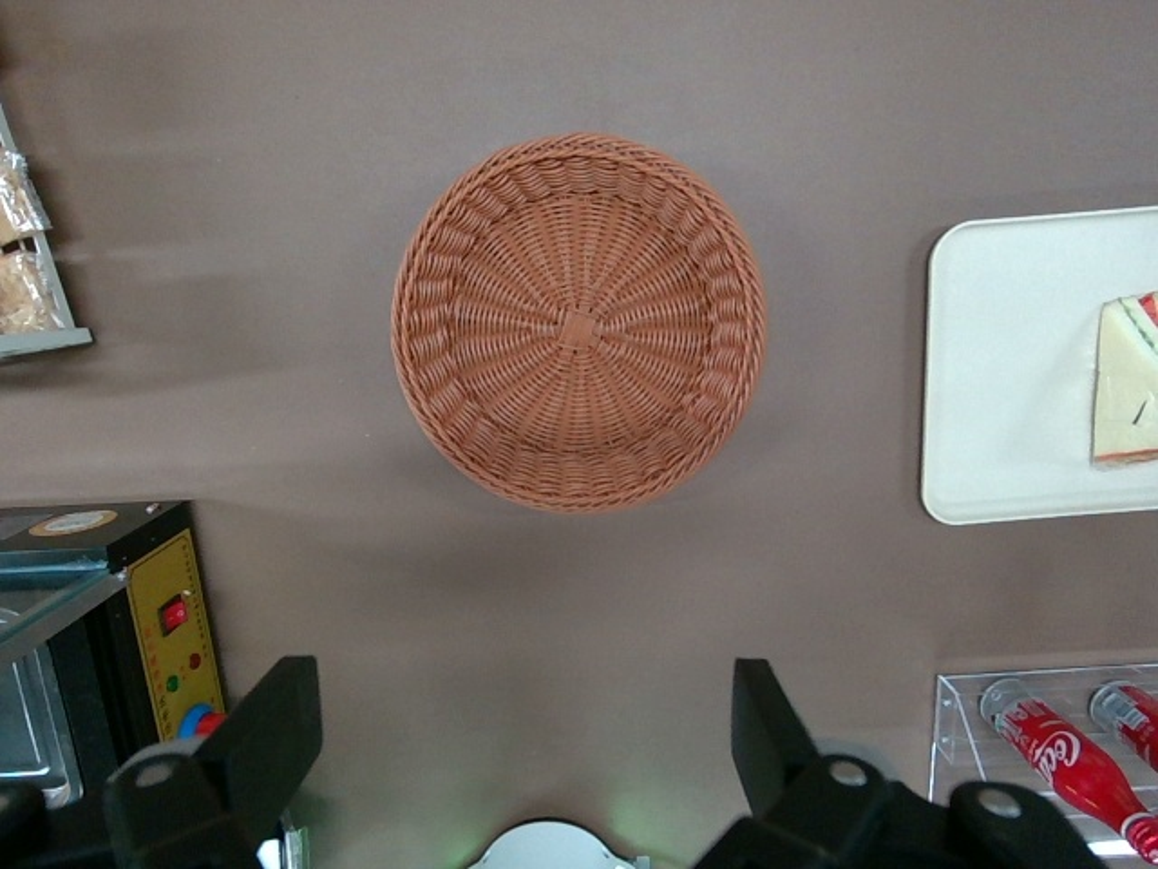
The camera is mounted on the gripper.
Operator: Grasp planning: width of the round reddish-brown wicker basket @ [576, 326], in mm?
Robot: 288 mm
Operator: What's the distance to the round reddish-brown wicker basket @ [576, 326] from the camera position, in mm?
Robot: 590 mm
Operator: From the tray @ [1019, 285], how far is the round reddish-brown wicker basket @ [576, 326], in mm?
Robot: 378 mm
